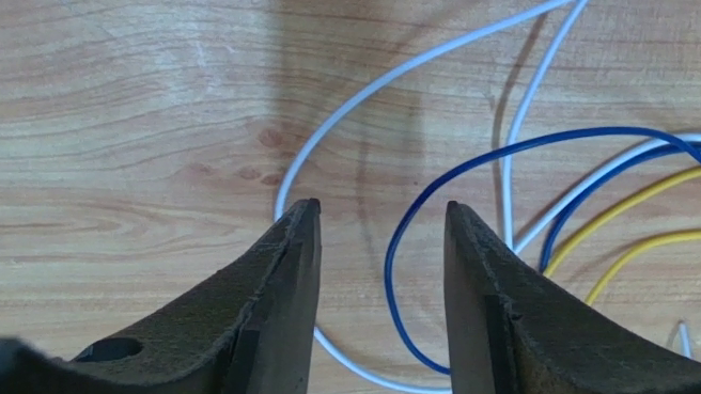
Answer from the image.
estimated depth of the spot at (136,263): 18.3 centimeters
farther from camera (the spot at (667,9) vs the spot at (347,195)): the spot at (347,195)
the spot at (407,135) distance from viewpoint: 16.6 centimeters
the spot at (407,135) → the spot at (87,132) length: 7.5 centimeters
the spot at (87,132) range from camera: 16.4 centimeters
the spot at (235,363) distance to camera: 7.0 centimeters
